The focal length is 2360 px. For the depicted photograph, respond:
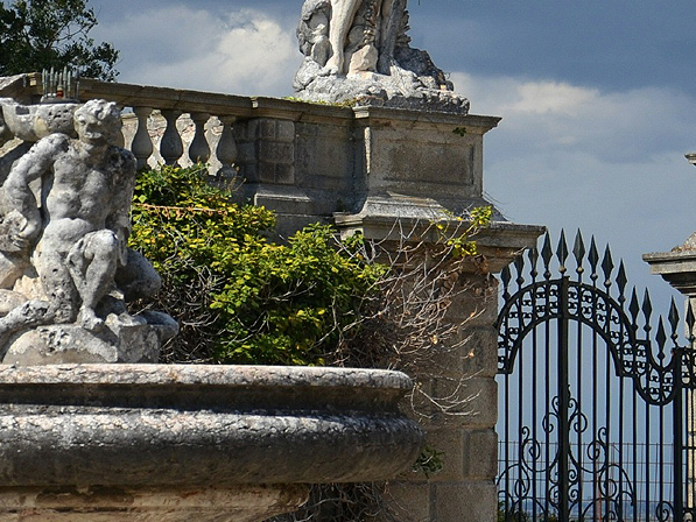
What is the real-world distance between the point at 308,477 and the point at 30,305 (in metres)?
1.33

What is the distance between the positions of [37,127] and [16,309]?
2.35ft

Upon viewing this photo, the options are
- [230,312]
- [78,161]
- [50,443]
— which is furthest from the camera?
[230,312]

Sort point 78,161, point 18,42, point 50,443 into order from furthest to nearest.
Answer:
point 18,42, point 78,161, point 50,443

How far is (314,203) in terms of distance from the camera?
40.1 ft

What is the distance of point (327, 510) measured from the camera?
1205cm

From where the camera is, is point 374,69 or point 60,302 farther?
point 374,69

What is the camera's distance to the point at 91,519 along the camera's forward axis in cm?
748

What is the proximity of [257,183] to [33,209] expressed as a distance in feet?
12.2

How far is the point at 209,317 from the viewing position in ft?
37.6

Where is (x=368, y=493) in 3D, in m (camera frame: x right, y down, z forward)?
(0.11, 1.19, 12.16)

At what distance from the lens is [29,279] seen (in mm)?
8381

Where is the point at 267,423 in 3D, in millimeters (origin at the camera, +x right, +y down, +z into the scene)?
(-245, 497, 7273)

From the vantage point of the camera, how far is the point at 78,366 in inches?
281

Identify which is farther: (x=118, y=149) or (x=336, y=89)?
(x=336, y=89)

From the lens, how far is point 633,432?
13937 mm

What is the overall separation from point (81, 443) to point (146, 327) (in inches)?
50.8

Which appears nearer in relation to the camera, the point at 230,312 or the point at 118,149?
the point at 118,149

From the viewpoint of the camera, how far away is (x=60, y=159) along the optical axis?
27.5ft

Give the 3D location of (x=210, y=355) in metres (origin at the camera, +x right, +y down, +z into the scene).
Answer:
(-0.66, 0.46, 11.50)

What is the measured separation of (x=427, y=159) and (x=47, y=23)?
12776 mm

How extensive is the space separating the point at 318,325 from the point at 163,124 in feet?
4.82

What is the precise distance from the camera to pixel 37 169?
843 cm
